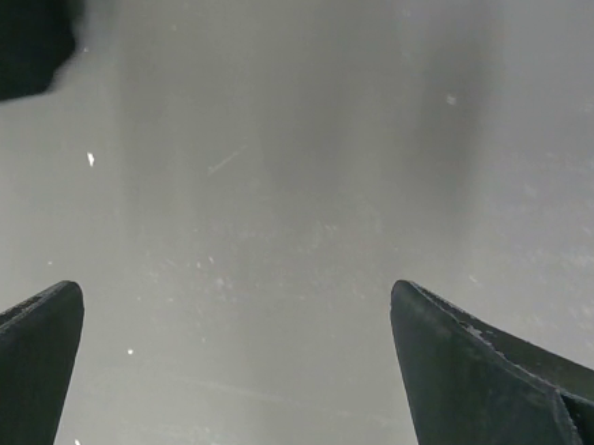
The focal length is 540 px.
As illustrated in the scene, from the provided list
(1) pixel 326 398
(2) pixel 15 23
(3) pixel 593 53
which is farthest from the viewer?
(1) pixel 326 398

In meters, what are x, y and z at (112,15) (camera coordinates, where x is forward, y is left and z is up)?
(0.228, 0.082, 0.092)

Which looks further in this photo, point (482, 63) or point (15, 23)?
point (15, 23)

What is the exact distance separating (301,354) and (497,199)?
111 millimetres

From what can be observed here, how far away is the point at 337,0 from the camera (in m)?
0.20

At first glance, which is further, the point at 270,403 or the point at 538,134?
the point at 270,403

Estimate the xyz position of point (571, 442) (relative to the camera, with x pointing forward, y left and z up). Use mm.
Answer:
(72, -35, -29)

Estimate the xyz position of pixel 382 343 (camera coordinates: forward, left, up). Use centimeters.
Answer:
(23.7, -3.7, -5.3)

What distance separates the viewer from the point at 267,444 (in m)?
0.27

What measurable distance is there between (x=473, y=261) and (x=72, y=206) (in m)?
0.19

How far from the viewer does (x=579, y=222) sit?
0.655ft

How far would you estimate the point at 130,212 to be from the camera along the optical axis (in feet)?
0.84

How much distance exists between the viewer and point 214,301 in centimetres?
25.7

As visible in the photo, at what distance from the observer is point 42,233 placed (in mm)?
278

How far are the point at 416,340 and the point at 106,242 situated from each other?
0.609 ft

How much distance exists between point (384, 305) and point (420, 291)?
3.87 inches

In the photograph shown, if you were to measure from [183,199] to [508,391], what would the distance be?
184 mm

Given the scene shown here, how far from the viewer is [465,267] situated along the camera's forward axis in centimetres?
21.6

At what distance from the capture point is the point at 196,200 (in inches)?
9.59

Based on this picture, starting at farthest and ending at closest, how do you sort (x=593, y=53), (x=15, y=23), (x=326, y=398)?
(x=326, y=398)
(x=15, y=23)
(x=593, y=53)

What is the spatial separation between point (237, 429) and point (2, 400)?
0.652 feet

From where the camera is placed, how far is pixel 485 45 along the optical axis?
0.626 feet

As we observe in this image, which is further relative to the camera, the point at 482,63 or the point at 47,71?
the point at 47,71
